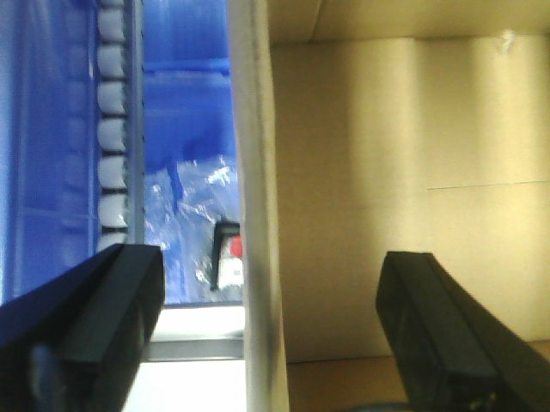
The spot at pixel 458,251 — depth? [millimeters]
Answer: About 333 millimetres.
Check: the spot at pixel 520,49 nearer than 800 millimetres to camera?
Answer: Yes.
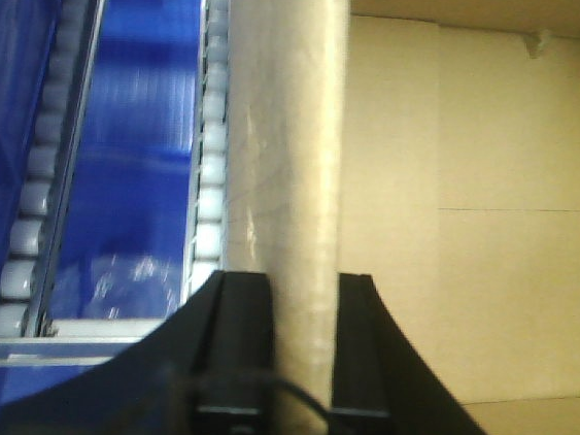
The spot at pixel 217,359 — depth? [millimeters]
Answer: About 89 millimetres.
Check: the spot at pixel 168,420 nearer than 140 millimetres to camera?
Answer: Yes.
